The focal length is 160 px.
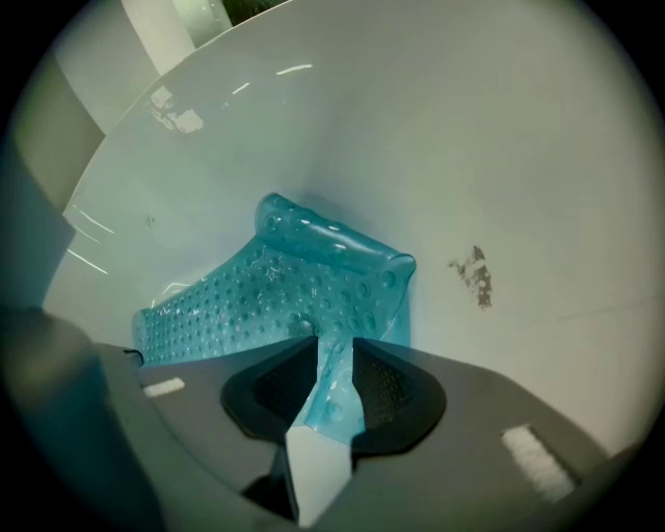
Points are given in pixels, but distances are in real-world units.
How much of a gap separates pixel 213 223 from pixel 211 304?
0.20 meters

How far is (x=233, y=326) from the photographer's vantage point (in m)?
0.28

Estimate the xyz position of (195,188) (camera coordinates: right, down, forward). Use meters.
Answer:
(-0.250, -0.135, 0.210)

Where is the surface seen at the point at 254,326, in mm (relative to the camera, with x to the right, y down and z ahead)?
(-157, 122, 272)

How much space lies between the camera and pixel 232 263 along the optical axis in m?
0.33

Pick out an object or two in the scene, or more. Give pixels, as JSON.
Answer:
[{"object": "mat", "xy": [311, 280]}]

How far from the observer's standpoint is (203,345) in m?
0.29

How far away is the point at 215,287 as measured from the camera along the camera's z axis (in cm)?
34.0

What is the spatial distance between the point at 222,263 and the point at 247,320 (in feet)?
0.55

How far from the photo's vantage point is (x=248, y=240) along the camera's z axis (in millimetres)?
305

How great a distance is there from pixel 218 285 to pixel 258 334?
0.597ft

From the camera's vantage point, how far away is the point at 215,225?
274 millimetres

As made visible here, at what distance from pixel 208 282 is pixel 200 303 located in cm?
6.4

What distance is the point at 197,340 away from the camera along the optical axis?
296mm

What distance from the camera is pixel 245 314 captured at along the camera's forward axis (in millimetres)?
286
